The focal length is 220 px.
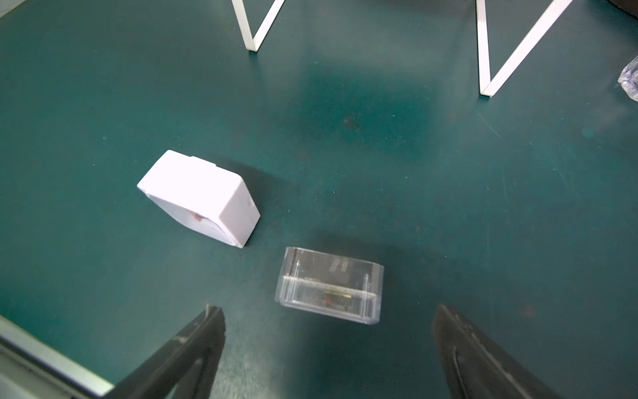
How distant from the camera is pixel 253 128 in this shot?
0.241 m

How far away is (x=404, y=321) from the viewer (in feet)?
0.558

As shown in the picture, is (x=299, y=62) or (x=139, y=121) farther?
(x=299, y=62)

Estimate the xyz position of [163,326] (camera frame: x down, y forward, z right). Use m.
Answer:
(0.092, 0.168, -0.120)

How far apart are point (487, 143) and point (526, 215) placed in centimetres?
7.7

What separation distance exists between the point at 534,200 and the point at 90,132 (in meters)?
0.449

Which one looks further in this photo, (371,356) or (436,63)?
(436,63)

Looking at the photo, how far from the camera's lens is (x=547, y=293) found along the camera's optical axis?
0.178 m

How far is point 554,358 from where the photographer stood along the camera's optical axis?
16.1cm

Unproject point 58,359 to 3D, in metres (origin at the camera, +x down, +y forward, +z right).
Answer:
(0.108, 0.159, -0.188)

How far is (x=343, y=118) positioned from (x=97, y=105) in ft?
0.903

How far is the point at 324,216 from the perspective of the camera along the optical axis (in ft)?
0.665

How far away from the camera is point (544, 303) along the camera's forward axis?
17.5 centimetres

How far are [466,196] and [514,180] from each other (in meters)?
0.055

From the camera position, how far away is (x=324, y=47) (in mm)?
294

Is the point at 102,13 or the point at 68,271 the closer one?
the point at 68,271

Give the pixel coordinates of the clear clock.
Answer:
[329,284]

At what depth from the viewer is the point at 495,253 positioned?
0.190m
